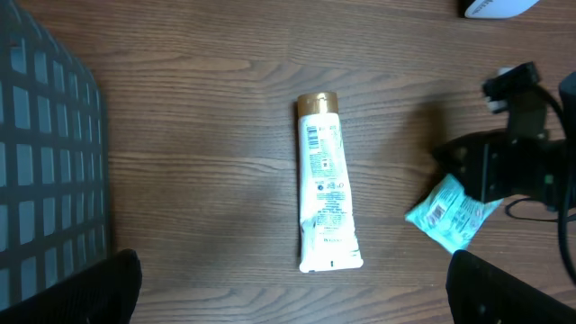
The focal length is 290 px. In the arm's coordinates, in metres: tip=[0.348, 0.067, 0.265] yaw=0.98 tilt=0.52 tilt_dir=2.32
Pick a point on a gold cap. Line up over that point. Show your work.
Gold cap: pixel (319, 103)
Spot straight below the gripper: (259, 200)
Error right in the picture ≈ 0.063 m
Error up in the picture ≈ 0.113 m
Picture right, in the arm's axes = (cos(yaw), sin(yaw)) = (cos(0.98), sin(0.98)) = (0.557, 0.830)
Picture up, in the arm's axes = (-sin(yaw), cos(yaw)) = (-0.830, 0.557)
Move = error right × picture right + error up × picture up = 0.063 × (0.557, 0.830) + 0.113 × (-0.830, 0.557) = (-0.059, 0.115) m
Target = tip + move = (0.348, 0.067) + (-0.059, 0.115) = (0.289, 0.182) m
Length of the move = √((-0.059)² + 0.115²) = 0.129 m
Lined up before moving (within 0.02 m)? 0.129 ≥ 0.02, so no
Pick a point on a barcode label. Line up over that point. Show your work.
Barcode label: pixel (312, 131)
Spot straight below the gripper: (259, 200)
Error right in the picture ≈ 0.056 m
Error up in the picture ≈ 0.081 m
Picture right, in the arm's axes = (cos(yaw), sin(yaw)) = (cos(0.98), sin(0.98)) = (0.557, 0.830)
Picture up, in the arm's axes = (-sin(yaw), cos(yaw)) = (-0.830, 0.557)
Move = error right × picture right + error up × picture up = 0.056 × (0.557, 0.830) + 0.081 × (-0.830, 0.557) = (-0.036, 0.092) m
Target = tip + move = (0.348, 0.067) + (-0.036, 0.092) = (0.312, 0.159) m
Length of the move = √((-0.036)² + 0.092²) = 0.099 m
Lined up before moving (within 0.02 m)? 0.099 ≥ 0.02, so no
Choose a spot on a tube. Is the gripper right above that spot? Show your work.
Tube: pixel (330, 251)
Spot straight below the gripper: (259, 200)
Error right in the picture ≈ 0.083 m
Error up in the picture ≈ -0.057 m
Picture right, in the arm's axes = (cos(yaw), sin(yaw)) = (cos(0.98), sin(0.98)) = (0.557, 0.830)
Picture up, in the arm's axes = (-sin(yaw), cos(yaw)) = (-0.830, 0.557)
Move = error right × picture right + error up × picture up = 0.083 × (0.557, 0.830) + (-0.057) × (-0.830, 0.557) = (0.094, 0.037) m
Target = tip + move = (0.348, 0.067) + (0.094, 0.037) = (0.442, 0.104) m
Length of the move = √(0.094² + 0.037²) = 0.101 m
Lined up (within 0.02 m)? 0.101 ≥ 0.02, so no
